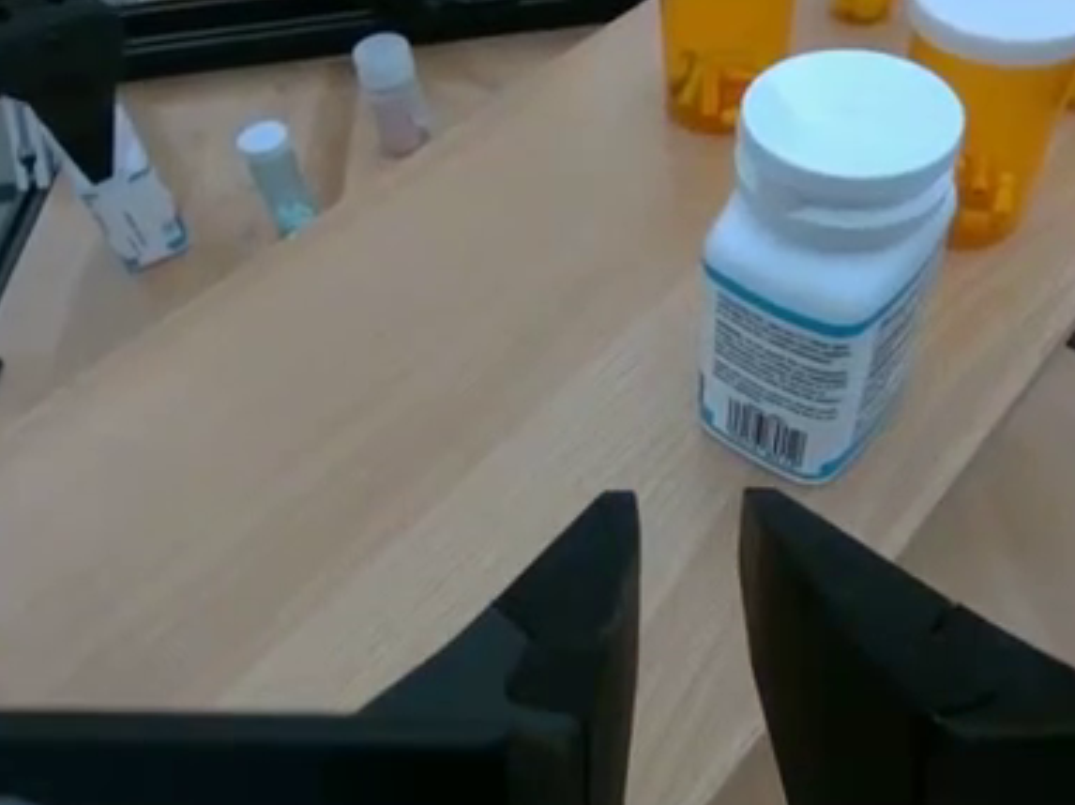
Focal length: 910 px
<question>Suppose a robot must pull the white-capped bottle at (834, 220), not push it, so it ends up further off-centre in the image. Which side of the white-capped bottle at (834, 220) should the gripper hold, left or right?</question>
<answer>right</answer>
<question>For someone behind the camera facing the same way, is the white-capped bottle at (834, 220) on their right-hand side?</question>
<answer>yes</answer>
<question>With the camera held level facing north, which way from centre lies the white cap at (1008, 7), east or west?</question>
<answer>east</answer>
